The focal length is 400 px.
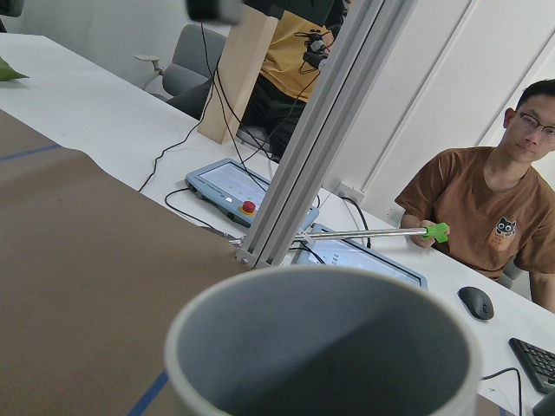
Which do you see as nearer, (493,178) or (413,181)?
(493,178)

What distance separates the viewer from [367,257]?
94.3cm

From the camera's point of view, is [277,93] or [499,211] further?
[277,93]

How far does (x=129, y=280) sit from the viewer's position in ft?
1.608

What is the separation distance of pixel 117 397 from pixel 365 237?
803mm

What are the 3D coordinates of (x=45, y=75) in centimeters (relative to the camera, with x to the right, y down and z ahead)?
(-68.3, -38.4, 117.3)

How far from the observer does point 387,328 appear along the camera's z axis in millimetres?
149

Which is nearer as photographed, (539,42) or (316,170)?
(316,170)

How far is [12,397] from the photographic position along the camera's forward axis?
12.94 inches

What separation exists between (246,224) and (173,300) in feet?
1.319

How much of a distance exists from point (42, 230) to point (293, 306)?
1.503ft

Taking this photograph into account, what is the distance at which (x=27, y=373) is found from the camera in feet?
1.146

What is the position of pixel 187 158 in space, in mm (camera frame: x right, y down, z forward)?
(-245, -131, 1081)

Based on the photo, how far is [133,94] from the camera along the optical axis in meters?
1.333

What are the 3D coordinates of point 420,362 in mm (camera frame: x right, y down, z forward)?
(47, 52, 134)

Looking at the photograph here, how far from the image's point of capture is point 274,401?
0.154 meters

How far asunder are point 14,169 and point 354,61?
0.498 meters

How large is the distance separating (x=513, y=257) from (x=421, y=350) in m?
1.578

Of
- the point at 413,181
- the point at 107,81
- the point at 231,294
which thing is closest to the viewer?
the point at 231,294

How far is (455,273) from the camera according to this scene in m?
1.137

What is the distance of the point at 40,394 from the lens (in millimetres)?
339

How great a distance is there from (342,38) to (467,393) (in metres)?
0.433

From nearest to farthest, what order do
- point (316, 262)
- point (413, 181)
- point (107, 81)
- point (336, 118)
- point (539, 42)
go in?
point (336, 118) → point (316, 262) → point (107, 81) → point (413, 181) → point (539, 42)
